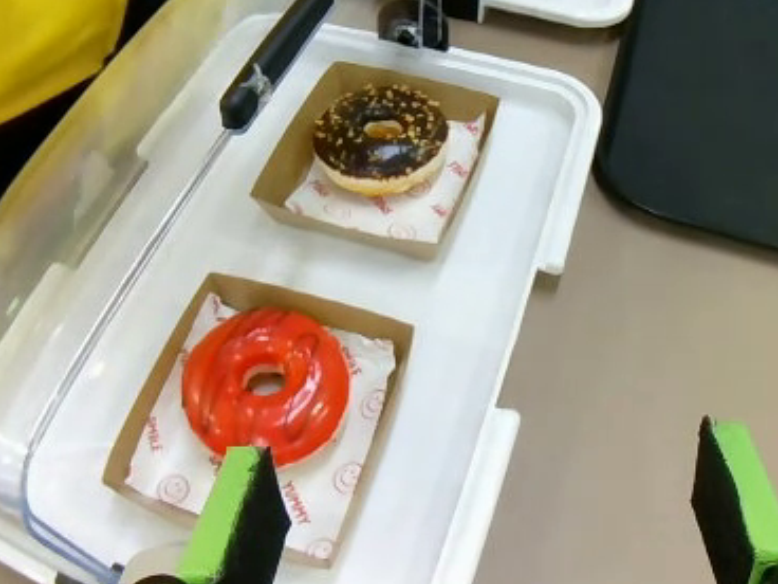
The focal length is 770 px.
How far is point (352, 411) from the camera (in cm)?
40.9
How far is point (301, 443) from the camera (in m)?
0.383
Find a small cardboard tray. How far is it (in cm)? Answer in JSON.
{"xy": [286, 168], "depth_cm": 50.6}
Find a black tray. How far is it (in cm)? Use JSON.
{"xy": [755, 130], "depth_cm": 57.5}
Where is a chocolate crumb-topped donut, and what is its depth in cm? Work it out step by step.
Position in the image: (379, 140)
Edge pixels: (313, 140), (445, 140)
Size in the image = 445 - 313 = 132 px
Actual size ~ 8.9 cm
Distance from the camera = focal length * actual size / size in the image = 770 * 8.9 / 132 = 51.9 cm
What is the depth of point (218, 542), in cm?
10.8
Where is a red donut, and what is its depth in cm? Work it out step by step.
Position in the image: (267, 341)
Edge pixels: (184, 367), (346, 402)
Size in the image = sqrt((346 - 184)**2 + (402 - 367)**2) = 166 px
Actual size ~ 9.1 cm
Distance from the camera = focal length * actual size / size in the image = 770 * 9.1 / 166 = 42.2 cm
